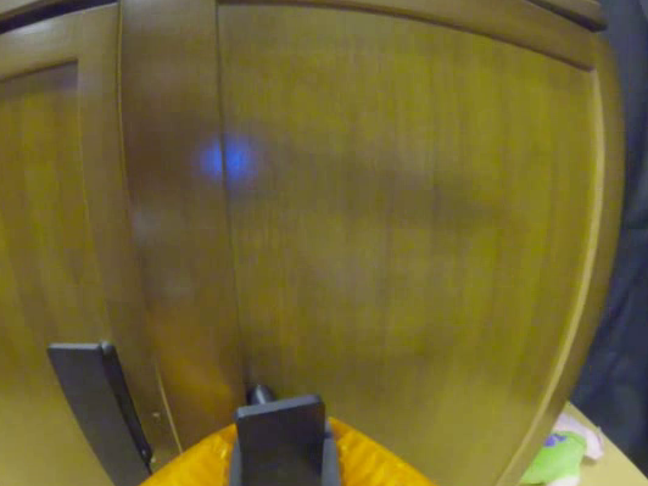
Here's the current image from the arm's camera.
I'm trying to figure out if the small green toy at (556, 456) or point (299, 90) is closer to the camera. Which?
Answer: point (299, 90)
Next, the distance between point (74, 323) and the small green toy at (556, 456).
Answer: 59.4 cm
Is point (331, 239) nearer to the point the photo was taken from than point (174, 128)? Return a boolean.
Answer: false
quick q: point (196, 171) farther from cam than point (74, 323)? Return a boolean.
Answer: false
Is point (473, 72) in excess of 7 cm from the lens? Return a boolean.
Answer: true
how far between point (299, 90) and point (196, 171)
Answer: 5.2 cm
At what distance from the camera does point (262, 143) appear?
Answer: 14.2 cm
